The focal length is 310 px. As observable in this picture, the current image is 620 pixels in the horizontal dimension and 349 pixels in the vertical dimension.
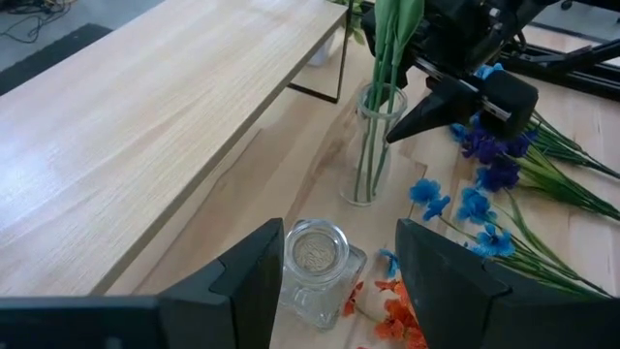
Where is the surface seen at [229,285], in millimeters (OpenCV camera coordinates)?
(-16, 21, 61)

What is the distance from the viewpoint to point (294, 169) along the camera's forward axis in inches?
16.07

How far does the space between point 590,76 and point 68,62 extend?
73.6 centimetres

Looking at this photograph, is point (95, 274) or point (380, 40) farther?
point (380, 40)

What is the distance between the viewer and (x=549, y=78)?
52.9cm

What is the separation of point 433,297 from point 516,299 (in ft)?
0.09

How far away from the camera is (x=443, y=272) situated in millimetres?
75

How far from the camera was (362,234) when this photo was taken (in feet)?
1.17

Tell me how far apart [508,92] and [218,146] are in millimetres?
228

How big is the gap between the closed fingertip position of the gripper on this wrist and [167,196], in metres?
0.15

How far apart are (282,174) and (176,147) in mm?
181

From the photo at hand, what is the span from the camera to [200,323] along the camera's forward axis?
0.144ft

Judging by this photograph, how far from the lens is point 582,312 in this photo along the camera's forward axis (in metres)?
0.04

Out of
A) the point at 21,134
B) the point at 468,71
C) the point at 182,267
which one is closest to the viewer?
the point at 21,134

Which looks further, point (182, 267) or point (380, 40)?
point (182, 267)

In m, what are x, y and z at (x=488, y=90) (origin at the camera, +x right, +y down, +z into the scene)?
(0.142, -0.070, 0.252)

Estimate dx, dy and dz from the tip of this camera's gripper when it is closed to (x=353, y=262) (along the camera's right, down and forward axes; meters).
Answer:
(0.021, 0.047, 0.133)

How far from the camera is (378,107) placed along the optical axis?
29.5 centimetres

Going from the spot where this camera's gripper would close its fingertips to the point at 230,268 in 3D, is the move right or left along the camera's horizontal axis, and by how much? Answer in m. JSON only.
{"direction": "left", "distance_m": 0.028}

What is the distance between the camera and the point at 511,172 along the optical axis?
36.8cm

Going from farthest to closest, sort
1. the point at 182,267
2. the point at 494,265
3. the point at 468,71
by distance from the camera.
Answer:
the point at 182,267 → the point at 468,71 → the point at 494,265

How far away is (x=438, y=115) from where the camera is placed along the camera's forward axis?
0.932 ft

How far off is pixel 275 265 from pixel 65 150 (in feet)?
0.74

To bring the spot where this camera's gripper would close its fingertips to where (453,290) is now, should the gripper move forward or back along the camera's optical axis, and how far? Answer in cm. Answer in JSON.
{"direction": "back", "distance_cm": 3.9}

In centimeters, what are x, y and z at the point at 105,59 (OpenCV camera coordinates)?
(-19.6, -11.1, 29.3)

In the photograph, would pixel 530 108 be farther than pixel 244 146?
No

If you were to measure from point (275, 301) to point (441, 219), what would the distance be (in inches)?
12.71
